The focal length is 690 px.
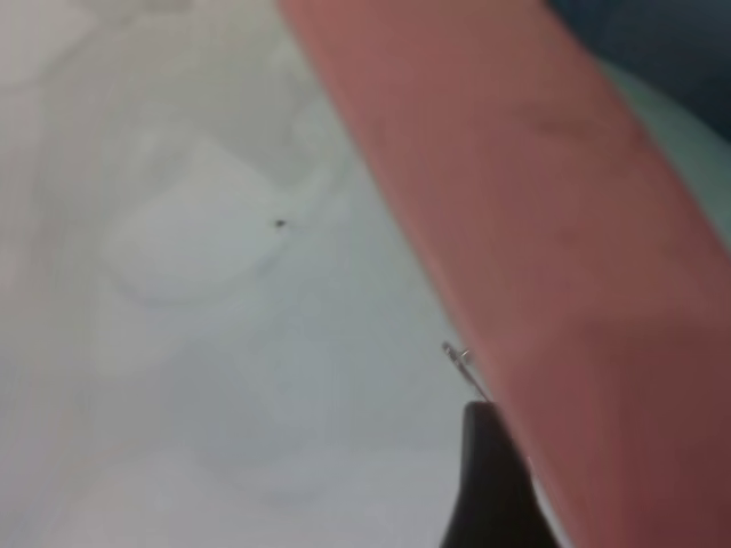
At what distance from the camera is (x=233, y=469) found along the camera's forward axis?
13.96 inches

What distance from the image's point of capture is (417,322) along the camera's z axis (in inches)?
13.66

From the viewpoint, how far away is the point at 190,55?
432 mm

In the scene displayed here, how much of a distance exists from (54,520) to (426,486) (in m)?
0.204

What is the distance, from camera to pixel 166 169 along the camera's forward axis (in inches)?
16.32

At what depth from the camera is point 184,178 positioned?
1.342 ft

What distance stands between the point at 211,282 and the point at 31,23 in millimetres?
244

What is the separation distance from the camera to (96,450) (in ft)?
1.245

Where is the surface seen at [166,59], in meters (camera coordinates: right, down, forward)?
(-0.120, -0.137, 0.436)

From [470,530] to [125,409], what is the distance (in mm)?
330

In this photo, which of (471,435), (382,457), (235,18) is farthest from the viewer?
(235,18)

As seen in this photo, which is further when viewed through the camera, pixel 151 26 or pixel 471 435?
pixel 151 26

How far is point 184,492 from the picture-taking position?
14.13 inches

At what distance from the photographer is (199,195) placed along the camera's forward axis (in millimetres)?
403

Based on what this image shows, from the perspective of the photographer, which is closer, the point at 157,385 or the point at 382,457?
the point at 382,457

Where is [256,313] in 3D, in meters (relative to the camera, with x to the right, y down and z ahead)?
(-0.056, 0.018, 0.374)

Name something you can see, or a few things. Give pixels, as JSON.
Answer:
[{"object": "pink plate", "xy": [548, 228]}]

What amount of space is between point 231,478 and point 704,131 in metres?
0.285
